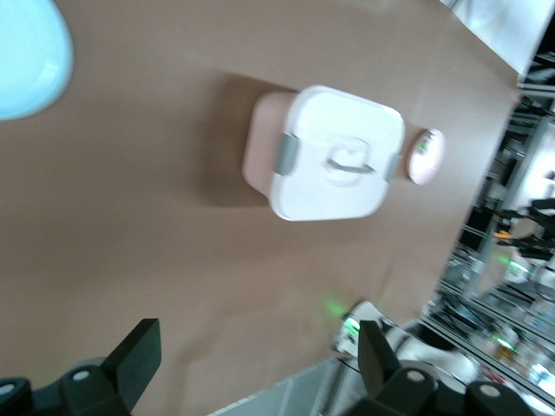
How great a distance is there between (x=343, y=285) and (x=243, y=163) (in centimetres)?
62.1

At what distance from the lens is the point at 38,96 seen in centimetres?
43.3

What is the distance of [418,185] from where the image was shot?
1179 millimetres

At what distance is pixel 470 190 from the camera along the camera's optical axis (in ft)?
4.908

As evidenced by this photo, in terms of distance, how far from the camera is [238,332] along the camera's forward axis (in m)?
0.866

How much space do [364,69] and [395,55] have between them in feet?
0.395

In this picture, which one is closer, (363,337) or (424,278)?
(363,337)

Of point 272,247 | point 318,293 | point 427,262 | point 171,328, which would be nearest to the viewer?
point 171,328

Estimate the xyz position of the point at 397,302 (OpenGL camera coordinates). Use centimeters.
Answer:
(50.7, -39.4, -144.8)

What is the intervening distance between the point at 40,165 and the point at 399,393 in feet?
1.780

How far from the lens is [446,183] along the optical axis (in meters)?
1.314

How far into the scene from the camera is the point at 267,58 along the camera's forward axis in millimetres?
630

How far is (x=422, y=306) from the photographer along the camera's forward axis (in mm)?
1672

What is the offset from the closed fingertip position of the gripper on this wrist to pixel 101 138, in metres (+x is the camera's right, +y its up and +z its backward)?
(-0.261, 0.174, -0.342)

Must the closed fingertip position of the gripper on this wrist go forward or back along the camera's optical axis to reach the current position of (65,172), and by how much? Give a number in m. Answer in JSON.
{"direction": "forward", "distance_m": 0.330}

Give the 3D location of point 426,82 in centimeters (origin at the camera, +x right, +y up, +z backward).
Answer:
(42.7, 37.8, -97.8)

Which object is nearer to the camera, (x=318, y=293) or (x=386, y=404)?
(x=386, y=404)

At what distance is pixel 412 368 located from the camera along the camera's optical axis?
0.357 ft

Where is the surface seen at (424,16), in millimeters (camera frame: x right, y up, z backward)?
(374, 508, -863)

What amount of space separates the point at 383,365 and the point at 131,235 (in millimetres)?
564

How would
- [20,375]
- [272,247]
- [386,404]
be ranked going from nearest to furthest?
[386,404] < [20,375] < [272,247]

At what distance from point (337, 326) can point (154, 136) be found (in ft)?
3.041

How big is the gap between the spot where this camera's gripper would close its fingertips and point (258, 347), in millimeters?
847

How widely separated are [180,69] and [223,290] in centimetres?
47.9

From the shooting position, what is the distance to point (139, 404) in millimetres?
746

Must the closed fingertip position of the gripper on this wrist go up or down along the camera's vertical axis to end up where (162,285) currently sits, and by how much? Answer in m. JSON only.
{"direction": "down", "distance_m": 0.086}

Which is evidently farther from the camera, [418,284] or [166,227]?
[418,284]
